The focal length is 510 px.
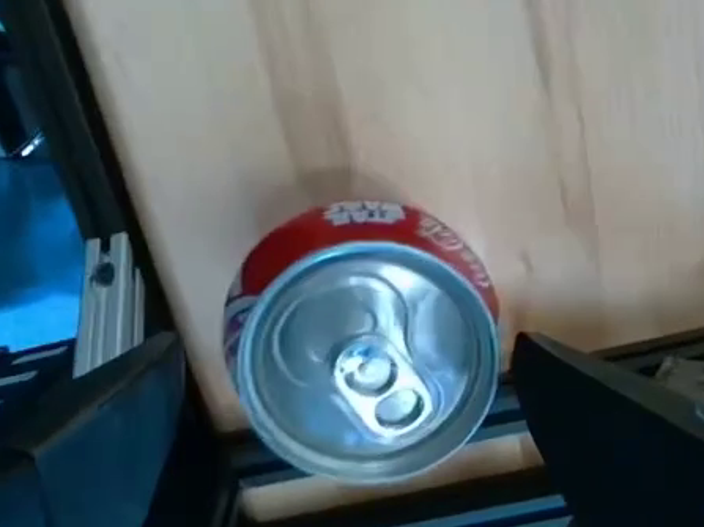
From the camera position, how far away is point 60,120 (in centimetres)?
20.2

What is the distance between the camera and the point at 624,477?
81 millimetres

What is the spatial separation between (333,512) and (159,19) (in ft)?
0.781

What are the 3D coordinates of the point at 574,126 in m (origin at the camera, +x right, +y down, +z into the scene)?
(0.090, -0.056, 0.217)

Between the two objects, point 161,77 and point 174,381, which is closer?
point 174,381

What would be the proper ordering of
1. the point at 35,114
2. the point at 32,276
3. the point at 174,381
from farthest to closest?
the point at 32,276 > the point at 35,114 > the point at 174,381

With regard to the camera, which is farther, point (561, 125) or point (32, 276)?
point (32, 276)

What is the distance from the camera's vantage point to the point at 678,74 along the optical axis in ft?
0.701

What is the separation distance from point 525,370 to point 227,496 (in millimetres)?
162

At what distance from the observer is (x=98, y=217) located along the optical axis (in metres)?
0.213

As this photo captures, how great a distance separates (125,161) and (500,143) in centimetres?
15.7

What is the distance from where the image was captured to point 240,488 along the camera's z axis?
0.773 ft

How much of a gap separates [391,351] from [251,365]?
0.030 meters

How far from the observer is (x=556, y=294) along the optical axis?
23.5 cm

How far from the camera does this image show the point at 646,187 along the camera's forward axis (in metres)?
0.225

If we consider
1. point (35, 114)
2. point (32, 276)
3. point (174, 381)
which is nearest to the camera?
point (174, 381)

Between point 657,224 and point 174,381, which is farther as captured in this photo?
point 657,224

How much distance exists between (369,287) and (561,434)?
0.045 metres

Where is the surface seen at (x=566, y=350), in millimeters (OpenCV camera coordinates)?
(40, 16, 100)

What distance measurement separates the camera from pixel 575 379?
0.092 meters

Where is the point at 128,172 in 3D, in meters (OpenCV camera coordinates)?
(-0.096, -0.039, 0.213)

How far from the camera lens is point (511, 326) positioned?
23.8 cm

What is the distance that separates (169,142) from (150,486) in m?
0.160
